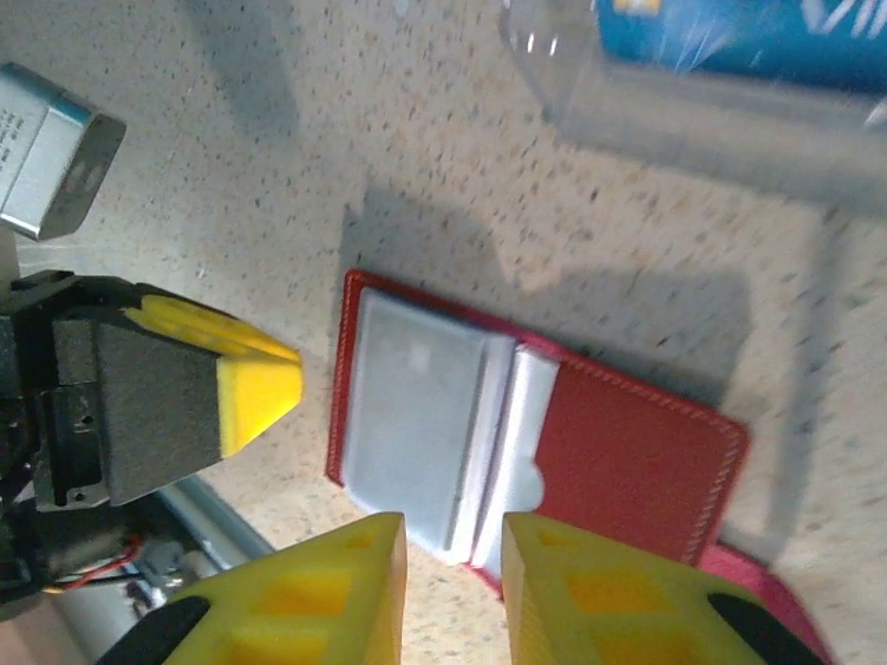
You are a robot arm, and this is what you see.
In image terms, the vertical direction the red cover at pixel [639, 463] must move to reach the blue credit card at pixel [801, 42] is up.
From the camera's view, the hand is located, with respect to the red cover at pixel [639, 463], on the left.
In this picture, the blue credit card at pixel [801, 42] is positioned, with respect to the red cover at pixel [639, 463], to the right.
